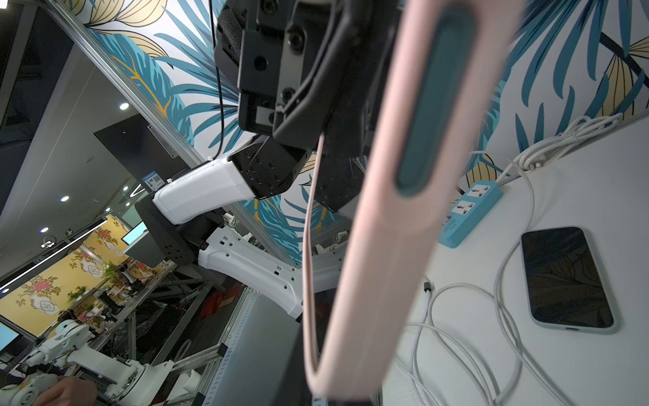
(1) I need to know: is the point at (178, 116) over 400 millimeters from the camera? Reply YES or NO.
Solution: YES
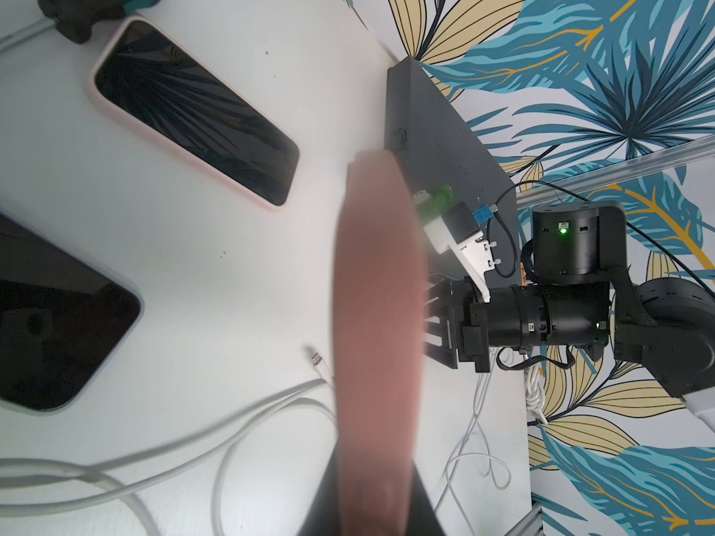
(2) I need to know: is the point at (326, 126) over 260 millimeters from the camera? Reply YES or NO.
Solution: YES
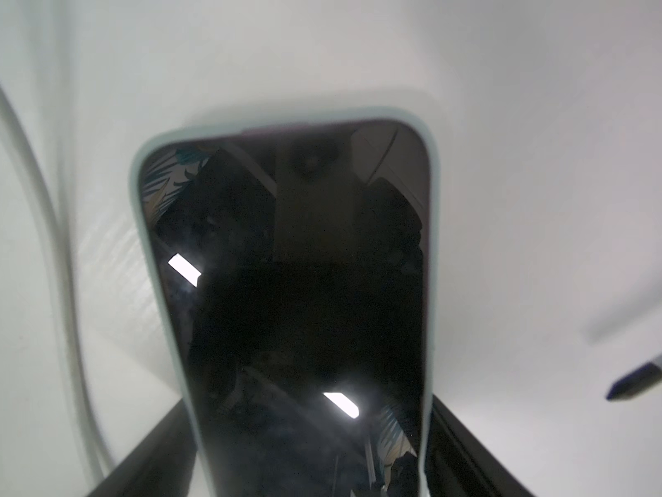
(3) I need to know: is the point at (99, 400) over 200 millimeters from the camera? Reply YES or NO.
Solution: NO
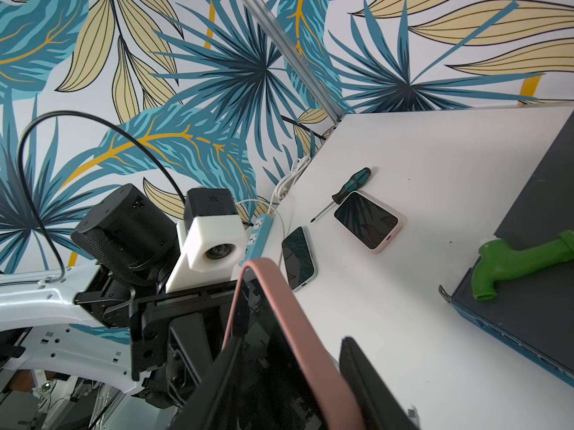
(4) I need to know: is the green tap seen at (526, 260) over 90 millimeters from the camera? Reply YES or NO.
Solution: YES
